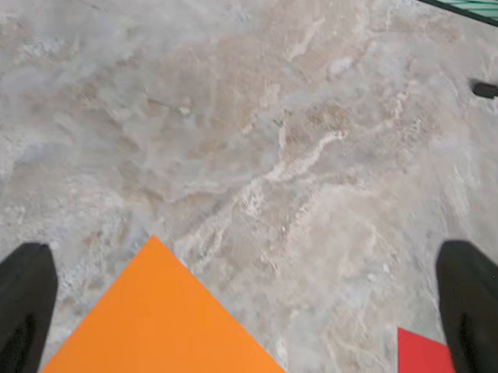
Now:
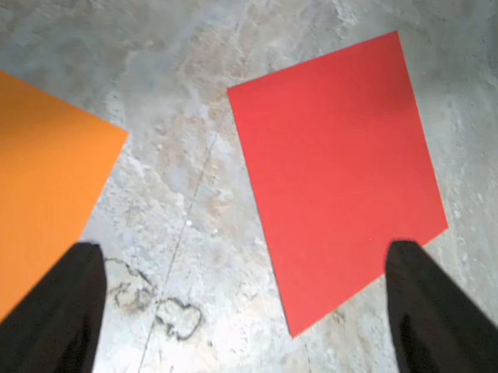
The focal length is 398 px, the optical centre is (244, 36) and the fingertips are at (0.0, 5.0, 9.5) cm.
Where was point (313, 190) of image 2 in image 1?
out of view
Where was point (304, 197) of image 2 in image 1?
out of view
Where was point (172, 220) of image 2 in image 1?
out of view
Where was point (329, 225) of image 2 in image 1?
out of view
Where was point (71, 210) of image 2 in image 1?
out of view
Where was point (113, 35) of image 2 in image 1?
[284, 295]
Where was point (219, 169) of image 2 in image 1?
out of view
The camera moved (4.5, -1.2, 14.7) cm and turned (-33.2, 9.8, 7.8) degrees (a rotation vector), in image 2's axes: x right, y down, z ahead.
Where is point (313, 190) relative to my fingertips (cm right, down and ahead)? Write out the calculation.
Same point in image 1: out of view, so can't triangulate
Depth by eye: about 21.0 cm
Right of the camera: about 3.6 cm
Down from the camera: about 7.6 cm
Offset = (right, down, depth) - fingertips = (3.6, 7.6, 21.0) - (0.0, 5.0, 9.5) = (3.6, 2.6, 11.5) cm
Between the fingers? no
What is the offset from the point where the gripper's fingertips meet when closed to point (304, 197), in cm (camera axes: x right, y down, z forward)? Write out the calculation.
Same point in image 1: out of view, so can't triangulate
Depth by eye: about 20.7 cm
Right of the camera: about 3.1 cm
Down from the camera: about 7.9 cm
Offset = (right, down, depth) - fingertips = (3.1, 7.9, 20.7) - (0.0, 5.0, 9.5) = (3.1, 2.9, 11.2) cm
Between the fingers? no
